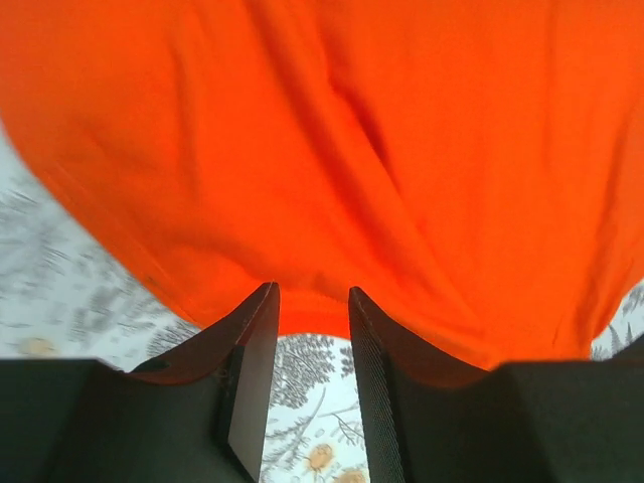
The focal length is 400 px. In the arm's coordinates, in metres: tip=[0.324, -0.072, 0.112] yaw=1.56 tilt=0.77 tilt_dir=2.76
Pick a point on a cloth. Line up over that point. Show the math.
Cloth: pixel (435, 155)
Going straight down, the gripper lands at: (262, 251)
Error right in the picture ~ 0.113 m
Error up in the picture ~ 0.057 m
Picture right, in the arm's axes = (cos(yaw), sin(yaw)) = (cos(1.56), sin(1.56)) = (0.011, 1.000)
Picture up, in the arm's axes = (-sin(yaw), cos(yaw)) = (-1.000, 0.011)
Move = error right * picture right + error up * picture up = 0.113 * (0.011, 1.000) + 0.057 * (-1.000, 0.011) = (-0.056, 0.114) m
Target = tip + move = (0.324, -0.072) + (-0.056, 0.114) = (0.268, 0.042) m
Distance to move = sqrt((-0.056)**2 + 0.114**2) = 0.127 m
Lined up before the move (within 0.02 m)? 0.127 >= 0.02, so no
